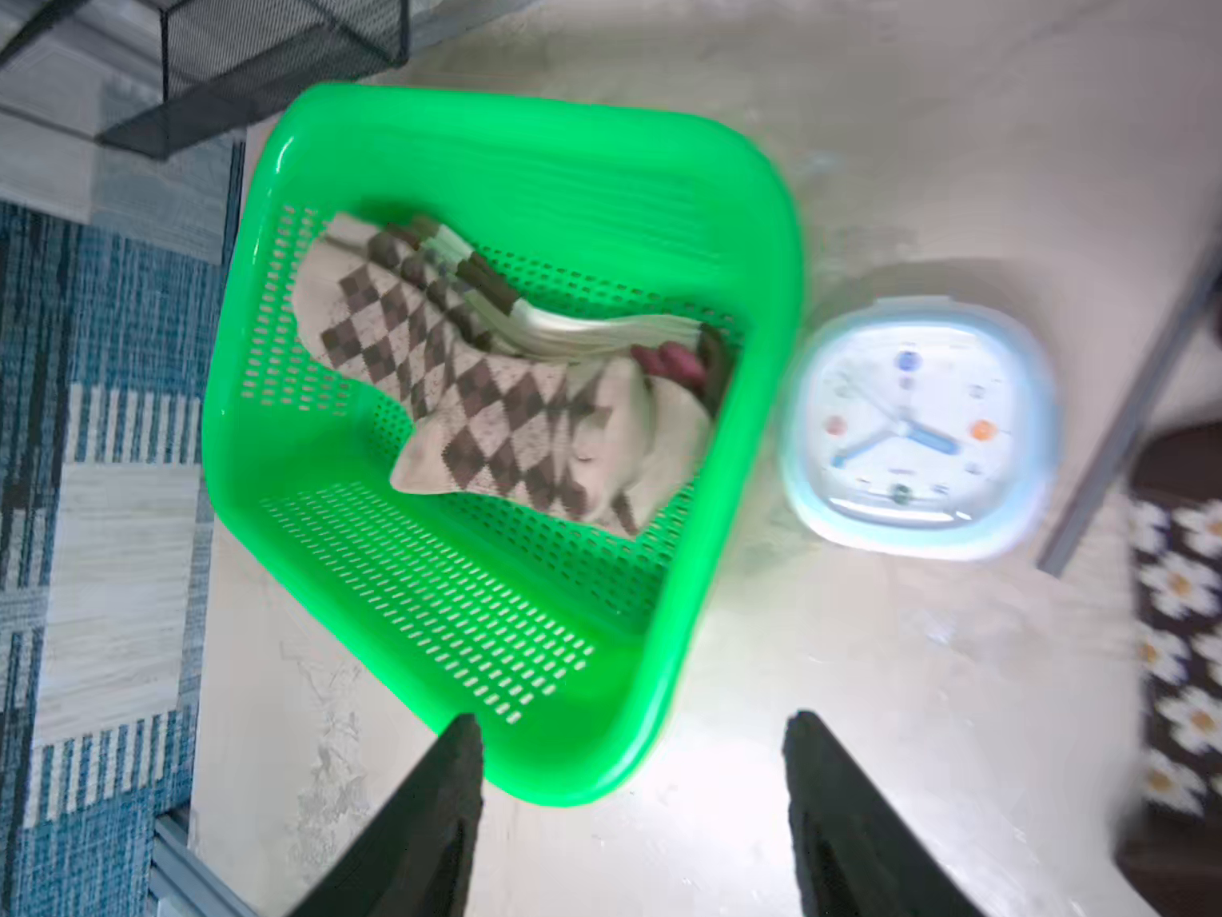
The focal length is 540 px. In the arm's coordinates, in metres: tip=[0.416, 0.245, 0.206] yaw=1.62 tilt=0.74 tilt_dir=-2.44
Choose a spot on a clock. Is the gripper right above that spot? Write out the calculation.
Clock: pixel (922, 411)
Where the gripper would land: (825, 596)
Error right in the image ≈ 0.045 m
Error up in the image ≈ 0.077 m
Image right, in the arm's axes = (cos(yaw), sin(yaw)) = (cos(1.62), sin(1.62)) = (-0.049, 0.999)
Image up, in the arm's axes = (-sin(yaw), cos(yaw)) = (-0.999, -0.049)
Move = error right * image right + error up * image up = 0.045 * (-0.049, 0.999) + 0.077 * (-0.999, -0.049) = (-0.079, 0.041) m
Target = tip + move = (0.416, 0.245) + (-0.079, 0.041) = (0.337, 0.286) m
Distance to move = sqrt((-0.079)^2 + 0.041^2) = 0.089 m
Lined up (within 0.02 m)? 0.089 >= 0.02, so no
